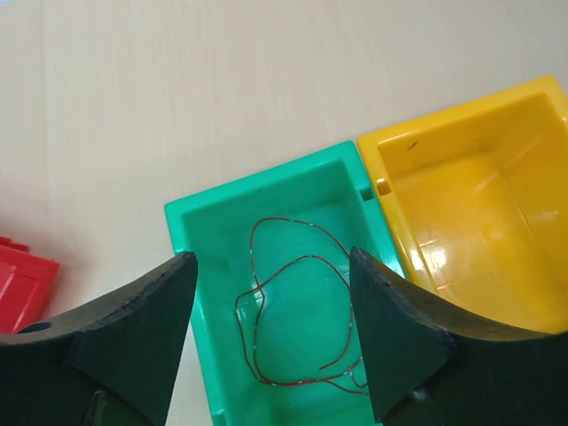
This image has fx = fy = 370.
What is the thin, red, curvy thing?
A wire or string

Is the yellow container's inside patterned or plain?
Plain and slightly shiny

4 inches: is the surface at x=421, y=255 farther than that from the camera?
Yes.

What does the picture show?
A two-fingered black gripper is over a green bin holding thin red wire, with a yellow bin to the right and part of a red object at the left edge, all on a pale surface.

